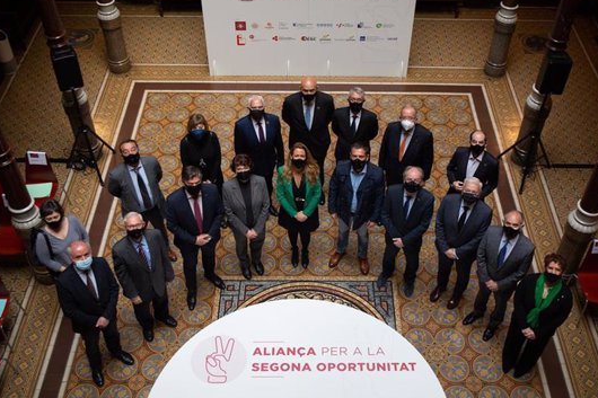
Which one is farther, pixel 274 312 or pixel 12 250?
pixel 12 250

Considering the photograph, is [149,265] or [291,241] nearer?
[149,265]

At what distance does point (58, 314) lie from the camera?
7073mm

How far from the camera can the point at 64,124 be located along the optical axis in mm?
9409

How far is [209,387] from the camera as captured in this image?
220 inches

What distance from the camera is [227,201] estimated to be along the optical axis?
6645mm

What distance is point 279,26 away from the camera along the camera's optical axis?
967cm

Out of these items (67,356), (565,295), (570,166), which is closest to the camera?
(565,295)

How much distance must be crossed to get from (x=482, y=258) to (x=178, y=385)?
2.89 meters

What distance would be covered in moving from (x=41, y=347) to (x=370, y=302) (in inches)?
131

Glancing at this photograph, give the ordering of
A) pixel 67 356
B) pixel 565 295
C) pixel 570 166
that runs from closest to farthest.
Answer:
pixel 565 295, pixel 67 356, pixel 570 166

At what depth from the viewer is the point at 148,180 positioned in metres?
6.79

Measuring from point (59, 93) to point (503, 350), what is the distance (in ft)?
23.4

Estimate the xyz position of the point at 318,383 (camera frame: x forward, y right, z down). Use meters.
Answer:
(5.59, 0.16, 1.51)

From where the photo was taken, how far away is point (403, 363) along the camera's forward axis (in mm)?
5737

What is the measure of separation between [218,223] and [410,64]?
5101mm

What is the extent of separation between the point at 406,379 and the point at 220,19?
19.7 ft

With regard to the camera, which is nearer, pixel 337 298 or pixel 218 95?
pixel 337 298

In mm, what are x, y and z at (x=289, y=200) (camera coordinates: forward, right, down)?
(6753, -94, 11)

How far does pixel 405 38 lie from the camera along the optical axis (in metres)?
9.77

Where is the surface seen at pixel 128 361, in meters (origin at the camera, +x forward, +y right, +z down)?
(6.57, -1.63, 1.55)

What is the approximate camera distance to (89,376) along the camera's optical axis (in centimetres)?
652

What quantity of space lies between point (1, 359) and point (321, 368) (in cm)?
318
